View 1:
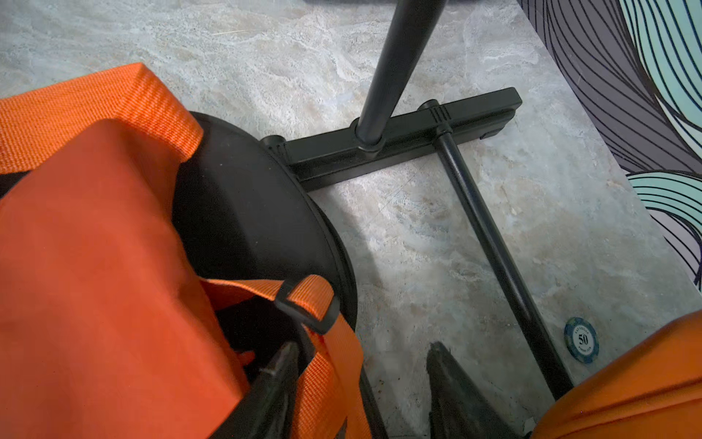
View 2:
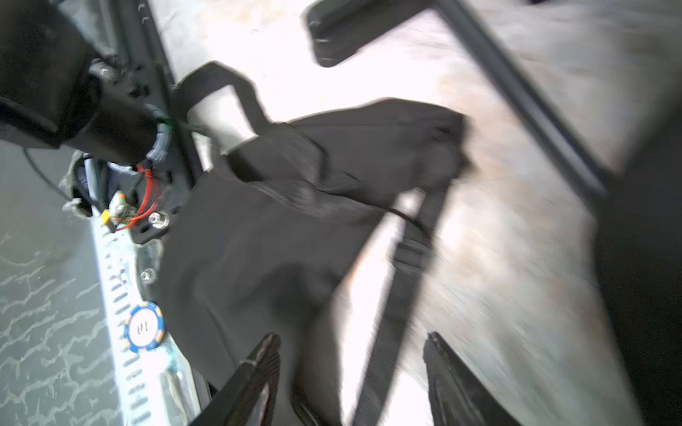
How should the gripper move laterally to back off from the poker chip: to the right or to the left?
right
